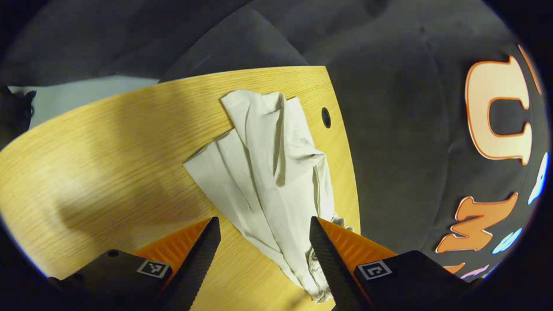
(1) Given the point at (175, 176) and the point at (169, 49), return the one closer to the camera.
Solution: It's the point at (175, 176).
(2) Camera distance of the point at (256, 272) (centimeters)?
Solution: It's 23 cm away.
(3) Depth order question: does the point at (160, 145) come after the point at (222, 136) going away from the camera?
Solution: No.
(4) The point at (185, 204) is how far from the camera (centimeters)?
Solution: Estimated at 17 cm.
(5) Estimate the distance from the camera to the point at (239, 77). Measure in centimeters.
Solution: Looks like 23 cm.
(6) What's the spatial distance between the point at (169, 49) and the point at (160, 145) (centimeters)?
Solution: It comes to 47 cm.
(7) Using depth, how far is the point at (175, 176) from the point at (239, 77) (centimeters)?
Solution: 17 cm or so.
